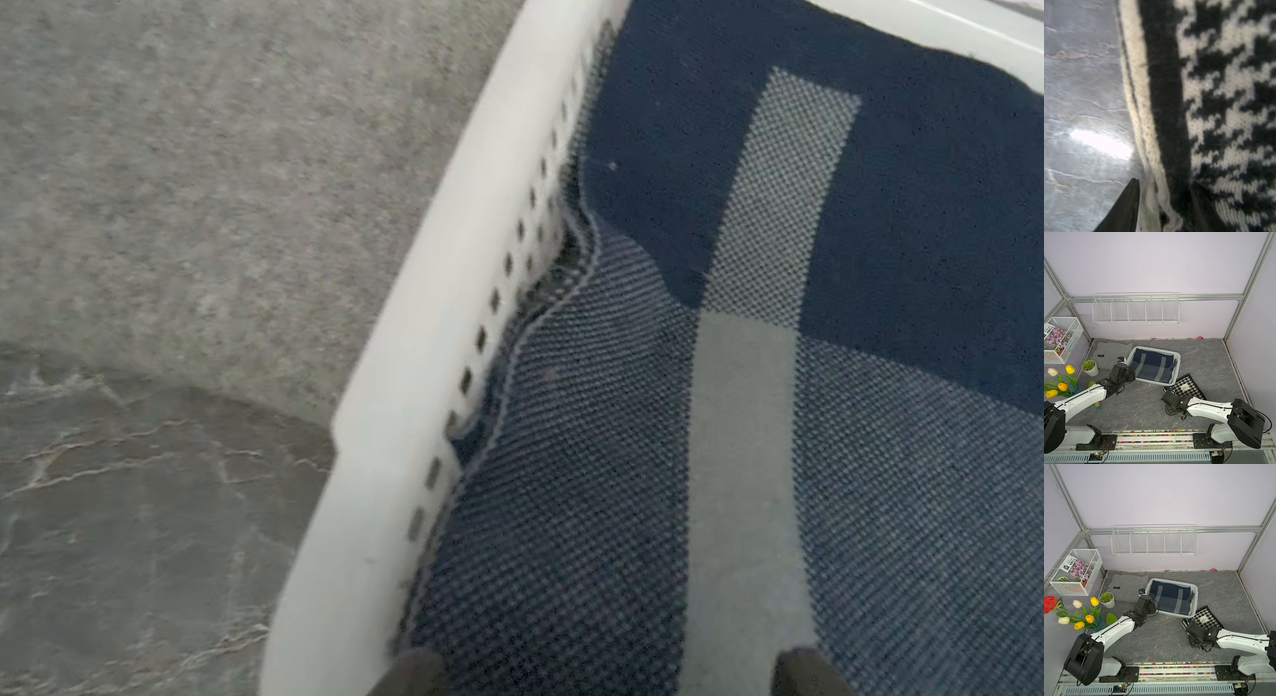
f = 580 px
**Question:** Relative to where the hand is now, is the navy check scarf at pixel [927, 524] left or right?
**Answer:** right

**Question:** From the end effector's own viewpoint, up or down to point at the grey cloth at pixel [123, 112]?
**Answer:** up

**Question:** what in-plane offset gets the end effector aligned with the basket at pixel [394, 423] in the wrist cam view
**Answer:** 3.9 cm to the left, then 2.6 cm up

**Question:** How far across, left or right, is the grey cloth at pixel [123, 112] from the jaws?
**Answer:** 16.0 cm to the left

